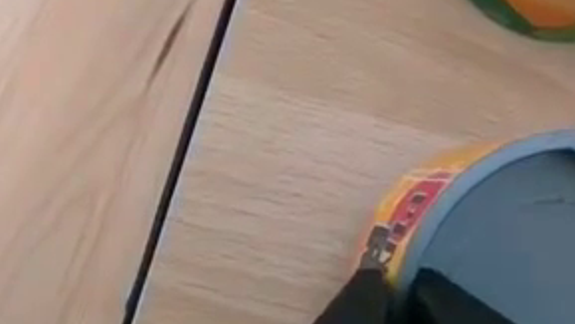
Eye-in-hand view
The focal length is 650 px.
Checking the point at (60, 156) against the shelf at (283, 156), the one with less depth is the shelf at (283, 156).
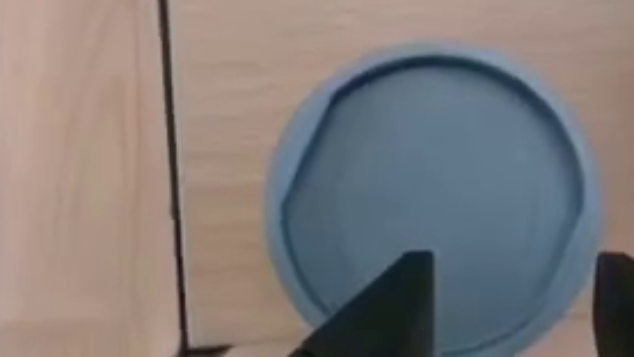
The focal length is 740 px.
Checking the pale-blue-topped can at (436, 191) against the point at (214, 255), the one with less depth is the pale-blue-topped can at (436, 191).
